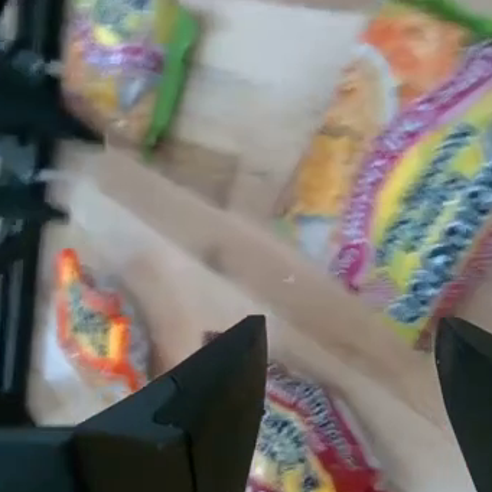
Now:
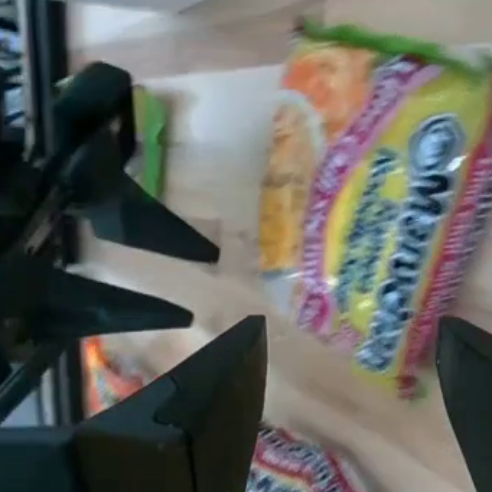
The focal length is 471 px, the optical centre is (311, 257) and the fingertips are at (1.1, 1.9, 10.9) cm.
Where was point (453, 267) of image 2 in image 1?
out of view
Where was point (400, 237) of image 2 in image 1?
[461, 208]
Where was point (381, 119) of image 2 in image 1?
[466, 96]
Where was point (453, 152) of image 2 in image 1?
out of view
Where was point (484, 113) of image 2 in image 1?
out of view
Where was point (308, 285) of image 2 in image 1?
[347, 235]
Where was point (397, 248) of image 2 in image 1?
[455, 217]
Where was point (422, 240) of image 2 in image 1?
[481, 214]
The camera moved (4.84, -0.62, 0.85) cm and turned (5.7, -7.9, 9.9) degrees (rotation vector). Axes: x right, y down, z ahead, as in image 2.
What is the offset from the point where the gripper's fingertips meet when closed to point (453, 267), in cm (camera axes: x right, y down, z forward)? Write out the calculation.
Same point in image 1: out of view, so can't triangulate
Depth by eye ≈ 17.0 cm
Right of the camera = (x - centre x) · depth / focal length = (453 - 311) · 17.0 / 471 = 5.1 cm
Down from the camera = (y - centre y) · depth / focal length = (267 - 257) · 17.0 / 471 = 0.4 cm
Offset = (right, down, depth) - fingertips = (5.1, 0.4, 17.0) - (1.1, 1.9, 10.9) = (4.0, -1.5, 6.1) cm
Between the fingers? no
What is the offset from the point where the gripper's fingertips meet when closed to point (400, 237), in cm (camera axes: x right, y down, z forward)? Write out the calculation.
Same point in image 1: (461, 208)
Lens distortion: small
Without the rotation = (461, 208) rotated by (-5.7, 7.9, -9.9) degrees = (527, 222)
Parallax in x = 527 - 400 = 127 px
Pixels from centre = 527 - 311 = 216 px
Depth = (focal length · move right - pixels from centre · move ahead) / parallax = (471 · 4.84 - 216 · 0.85) / 127 = (2279.64 - 183.6) / 127 = 2096.04 / 127 = 16.5 cm
Right of the camera = (x - centre x) · depth / focal length = (400 - 311) · 16.5 / 471 = 3.1 cm
Down from the camera = (y - centre y) · depth / focal length = (237 - 257) · 16.5 / 471 = -0.7 cm
Offset = (right, down, depth) - fingertips = (3.1, -0.7, 16.5) - (1.1, 1.9, 10.9) = (2.0, -2.6, 5.6) cm
Between the fingers? no
